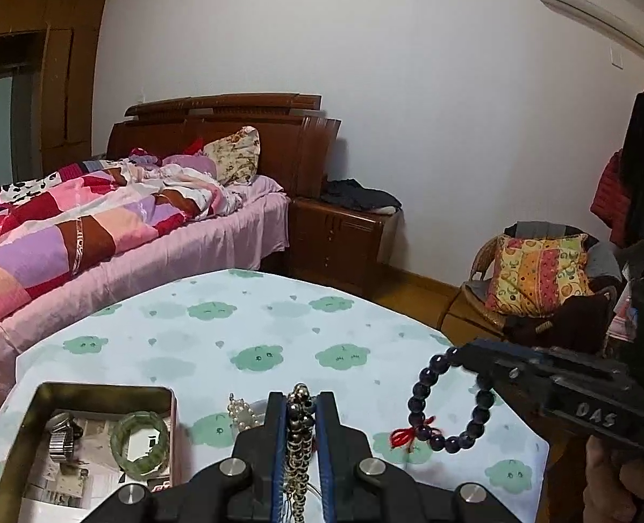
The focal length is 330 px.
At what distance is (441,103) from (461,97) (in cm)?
13.0

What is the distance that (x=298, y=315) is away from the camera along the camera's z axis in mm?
488

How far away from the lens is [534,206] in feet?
5.48

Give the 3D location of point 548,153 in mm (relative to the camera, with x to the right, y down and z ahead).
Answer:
(1329, -695, 1545)

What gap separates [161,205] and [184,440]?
1.19 m

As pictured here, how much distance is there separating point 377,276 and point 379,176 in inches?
24.28

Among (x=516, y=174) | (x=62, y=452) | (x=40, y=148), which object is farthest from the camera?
(x=40, y=148)

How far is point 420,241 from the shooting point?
2.00m

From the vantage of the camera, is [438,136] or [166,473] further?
[438,136]

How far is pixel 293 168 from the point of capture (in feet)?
6.17

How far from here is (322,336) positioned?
44.7 cm

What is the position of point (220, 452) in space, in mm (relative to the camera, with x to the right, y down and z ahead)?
(-94, 175, 258)

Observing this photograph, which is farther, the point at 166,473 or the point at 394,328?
the point at 394,328

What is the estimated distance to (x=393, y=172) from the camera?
6.353 ft

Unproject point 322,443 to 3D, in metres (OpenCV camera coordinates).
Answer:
(0.001, 0.054, 0.088)

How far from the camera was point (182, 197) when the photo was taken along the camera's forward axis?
133.9cm

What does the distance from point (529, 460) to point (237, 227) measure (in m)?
1.37

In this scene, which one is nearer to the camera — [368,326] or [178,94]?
[368,326]

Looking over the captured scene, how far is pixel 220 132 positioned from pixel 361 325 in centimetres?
192.9

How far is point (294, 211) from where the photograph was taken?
5.947ft

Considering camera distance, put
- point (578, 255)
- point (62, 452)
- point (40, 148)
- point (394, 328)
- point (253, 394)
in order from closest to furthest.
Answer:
1. point (62, 452)
2. point (253, 394)
3. point (394, 328)
4. point (578, 255)
5. point (40, 148)

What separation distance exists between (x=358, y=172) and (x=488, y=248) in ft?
3.29

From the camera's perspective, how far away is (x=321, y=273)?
1.86 m
